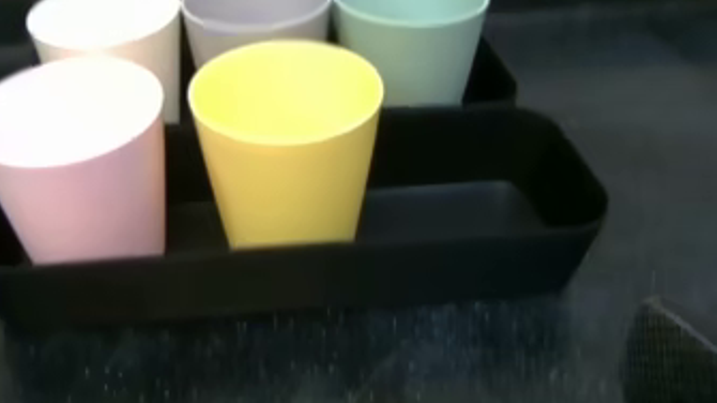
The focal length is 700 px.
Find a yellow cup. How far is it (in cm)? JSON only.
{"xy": [287, 142], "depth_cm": 24.9}
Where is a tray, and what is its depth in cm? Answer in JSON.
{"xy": [294, 277], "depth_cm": 27.8}
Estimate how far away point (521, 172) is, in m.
0.345
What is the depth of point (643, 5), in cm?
50.7
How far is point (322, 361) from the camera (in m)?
0.272
